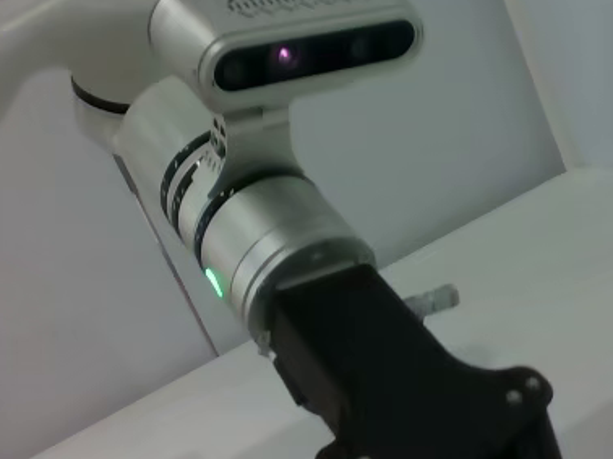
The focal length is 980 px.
[INFO] pixel (x=522, y=346) depth (from camera): 62.5 cm
[INFO] pixel (x=578, y=279) depth (from camera): 69.2 cm
[INFO] pixel (x=428, y=190) depth (from camera): 93.6 cm
[INFO] pixel (x=28, y=425) depth (from camera): 86.0 cm
[INFO] pixel (x=487, y=158) depth (from camera): 95.1 cm
[INFO] pixel (x=357, y=93) depth (from camera): 89.8 cm
